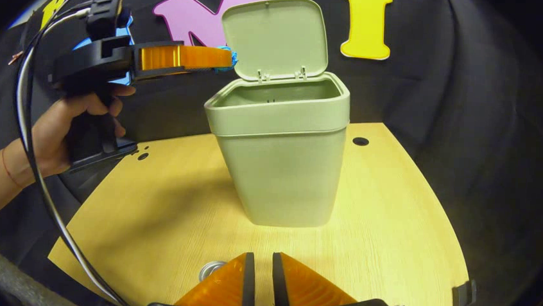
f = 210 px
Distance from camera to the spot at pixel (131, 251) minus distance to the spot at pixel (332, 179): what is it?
about 4.6 cm

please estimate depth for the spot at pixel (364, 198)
about 39.4 cm

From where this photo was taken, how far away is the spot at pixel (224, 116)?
about 25.2 cm

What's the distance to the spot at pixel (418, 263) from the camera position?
about 23.6 cm

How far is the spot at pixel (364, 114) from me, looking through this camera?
about 65.8 cm

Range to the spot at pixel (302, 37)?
about 32.9 cm

